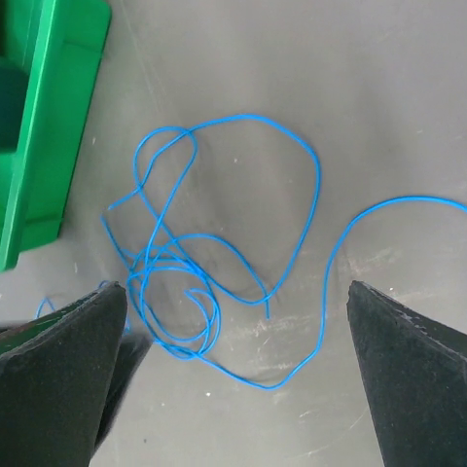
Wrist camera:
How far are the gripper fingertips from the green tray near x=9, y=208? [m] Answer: 0.239
